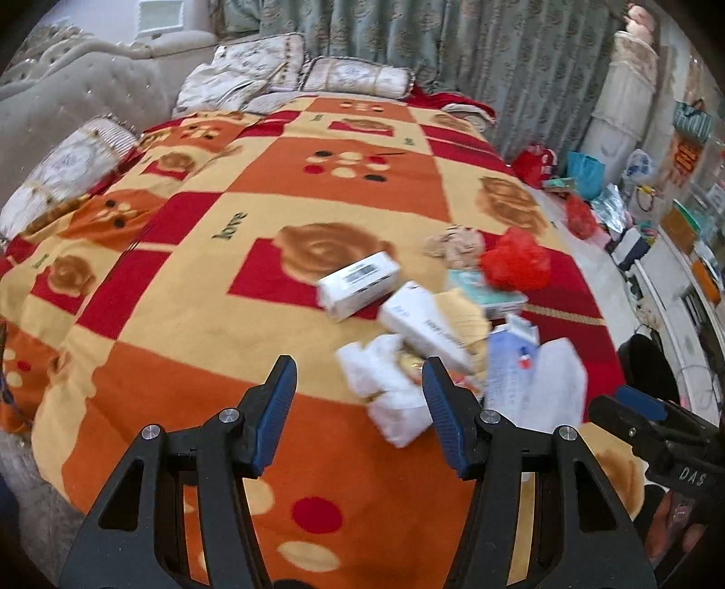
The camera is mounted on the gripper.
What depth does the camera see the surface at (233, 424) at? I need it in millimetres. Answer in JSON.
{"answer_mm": 72}
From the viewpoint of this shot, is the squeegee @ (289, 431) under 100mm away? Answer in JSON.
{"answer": null}
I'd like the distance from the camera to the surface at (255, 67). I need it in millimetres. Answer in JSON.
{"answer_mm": 1198}
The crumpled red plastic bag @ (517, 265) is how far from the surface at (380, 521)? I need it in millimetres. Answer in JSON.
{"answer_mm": 215}
